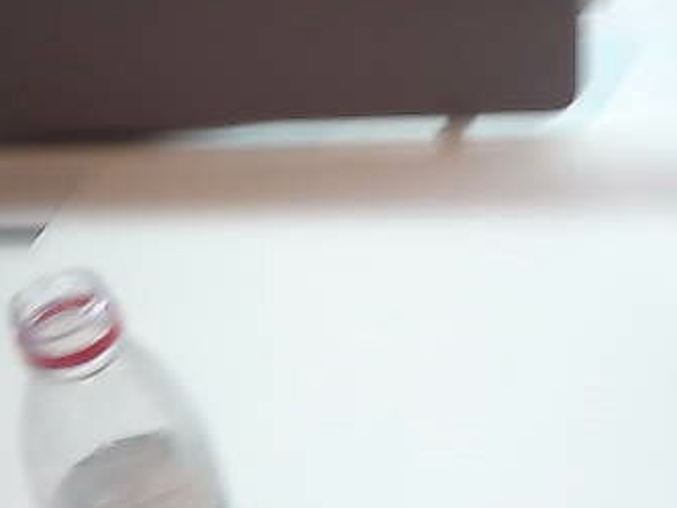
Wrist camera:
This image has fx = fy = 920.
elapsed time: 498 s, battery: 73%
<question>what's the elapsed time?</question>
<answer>498 s</answer>
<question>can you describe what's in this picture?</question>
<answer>a clear plastic bottle with a red ring around its neck stands out against a plain white surface. behind it there's a blurry tan strip and a big dark brown shape across the top. the whole shot is a bit blurry.</answer>
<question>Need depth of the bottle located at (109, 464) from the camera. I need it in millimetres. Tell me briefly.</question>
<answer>Somewhere near 300 mm.</answer>
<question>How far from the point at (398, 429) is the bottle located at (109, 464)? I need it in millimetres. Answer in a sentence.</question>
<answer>That's roughly 253 mm.</answer>
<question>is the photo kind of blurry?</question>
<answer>yes, it is</answer>
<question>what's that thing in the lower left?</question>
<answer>it's a clear plastic bottle.</answer>
